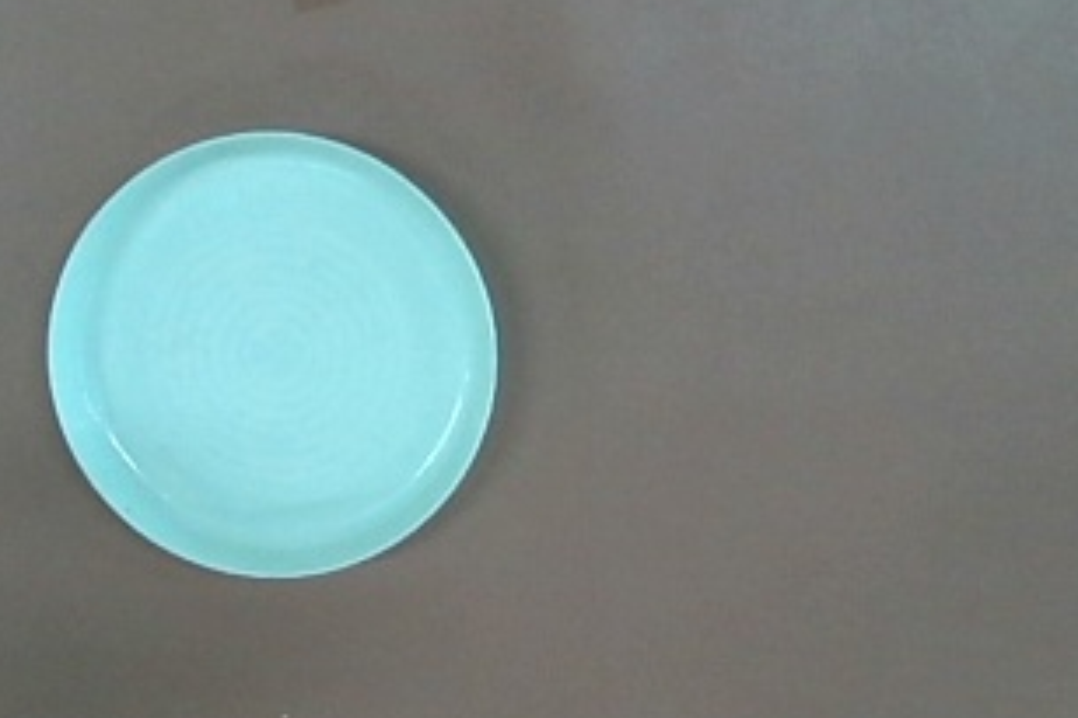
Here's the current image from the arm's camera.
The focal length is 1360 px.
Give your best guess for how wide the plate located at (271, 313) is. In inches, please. 7.3 inches
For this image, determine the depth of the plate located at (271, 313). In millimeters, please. 569 millimeters
